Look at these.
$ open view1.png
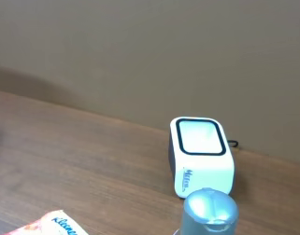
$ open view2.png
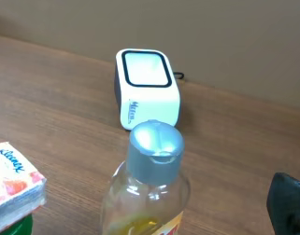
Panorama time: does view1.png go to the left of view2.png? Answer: Yes
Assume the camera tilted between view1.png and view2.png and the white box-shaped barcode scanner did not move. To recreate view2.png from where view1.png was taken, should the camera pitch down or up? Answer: Down
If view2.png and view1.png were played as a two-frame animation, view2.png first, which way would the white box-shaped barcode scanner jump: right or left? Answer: Right
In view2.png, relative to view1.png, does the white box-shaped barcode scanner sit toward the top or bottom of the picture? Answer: Top
